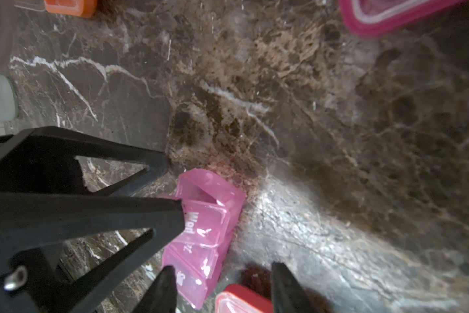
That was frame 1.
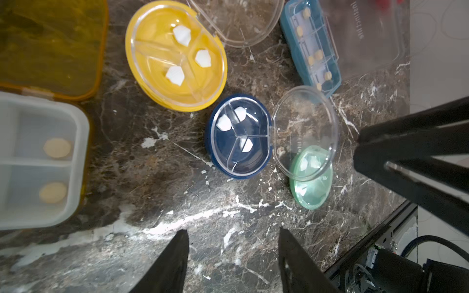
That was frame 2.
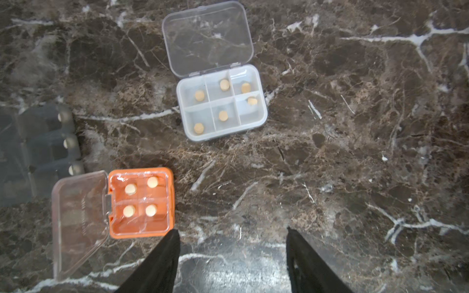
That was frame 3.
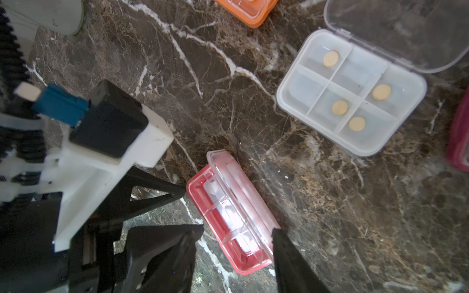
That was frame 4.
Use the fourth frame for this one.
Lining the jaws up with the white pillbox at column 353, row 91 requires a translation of 94 mm right and 65 mm up.
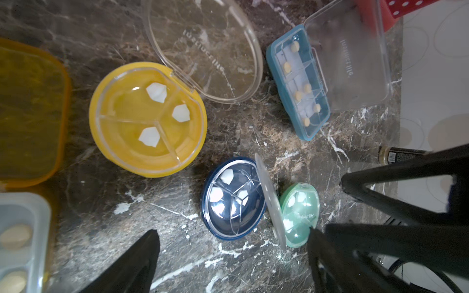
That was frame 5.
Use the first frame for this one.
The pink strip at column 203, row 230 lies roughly 37 mm from the fingertips.
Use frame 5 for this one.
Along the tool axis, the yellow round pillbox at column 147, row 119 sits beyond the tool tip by 56 mm.
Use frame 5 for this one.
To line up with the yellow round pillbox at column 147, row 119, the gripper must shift left.
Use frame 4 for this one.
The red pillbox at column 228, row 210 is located 101 mm from the end effector's fingertips.
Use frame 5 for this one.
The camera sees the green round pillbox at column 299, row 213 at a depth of 212 mm.
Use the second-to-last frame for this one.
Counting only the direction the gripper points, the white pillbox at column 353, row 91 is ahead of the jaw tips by 74 mm.
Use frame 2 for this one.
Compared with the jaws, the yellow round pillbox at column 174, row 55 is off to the left.
